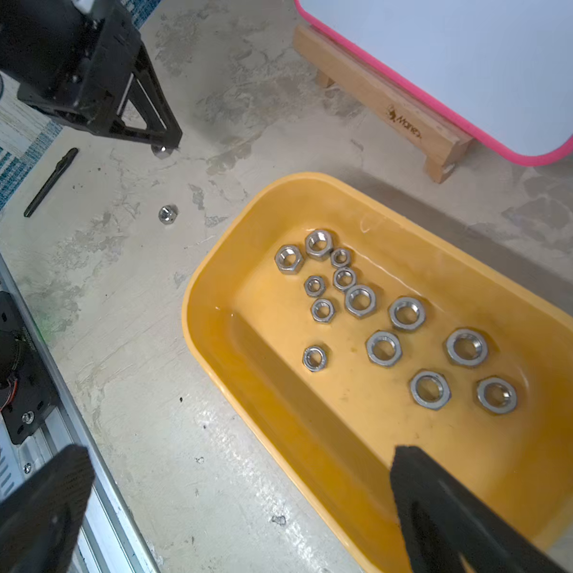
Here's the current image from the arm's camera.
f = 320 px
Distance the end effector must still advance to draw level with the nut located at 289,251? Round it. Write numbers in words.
Twenty-two centimetres.
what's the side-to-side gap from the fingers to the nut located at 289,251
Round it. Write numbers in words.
Four centimetres to the right.
